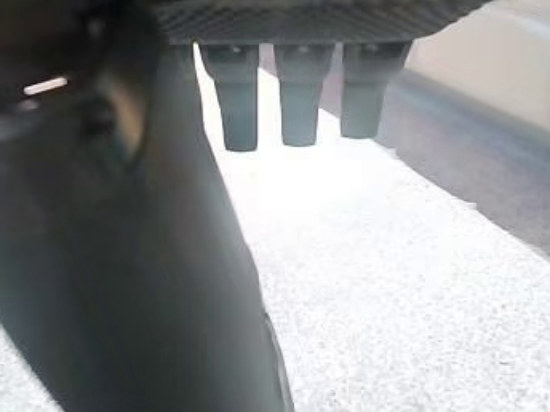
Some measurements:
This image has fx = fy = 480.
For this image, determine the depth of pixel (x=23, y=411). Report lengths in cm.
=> Roughly 51.5 cm
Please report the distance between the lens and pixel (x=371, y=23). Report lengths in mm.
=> Roughly 69 mm
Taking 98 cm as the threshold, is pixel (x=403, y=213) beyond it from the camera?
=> Nope
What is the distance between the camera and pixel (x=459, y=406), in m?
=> Roughly 0.464 m
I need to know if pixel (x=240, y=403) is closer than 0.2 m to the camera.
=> Yep
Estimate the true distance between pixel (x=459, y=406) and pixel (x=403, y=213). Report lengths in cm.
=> Roughly 29.2 cm
